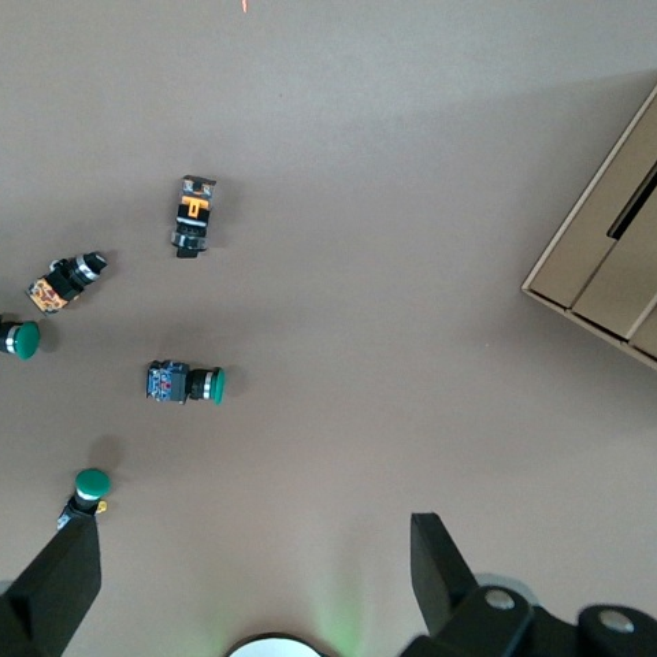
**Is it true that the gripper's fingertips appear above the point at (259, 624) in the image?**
Yes

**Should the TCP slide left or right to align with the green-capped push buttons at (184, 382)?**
Left

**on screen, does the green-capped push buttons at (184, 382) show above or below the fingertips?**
Above

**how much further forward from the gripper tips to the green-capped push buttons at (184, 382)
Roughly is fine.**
Approx. 38 centimeters

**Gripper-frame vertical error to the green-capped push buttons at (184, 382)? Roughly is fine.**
4 centimeters down

